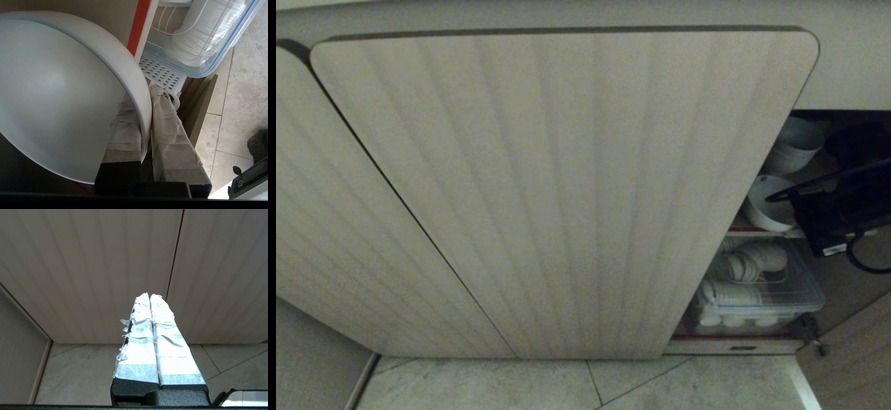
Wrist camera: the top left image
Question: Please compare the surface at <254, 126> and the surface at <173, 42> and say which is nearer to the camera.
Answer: The surface at <173, 42>

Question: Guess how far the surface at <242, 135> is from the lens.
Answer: Roughly 0.701 m

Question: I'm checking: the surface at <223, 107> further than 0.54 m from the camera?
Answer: Yes

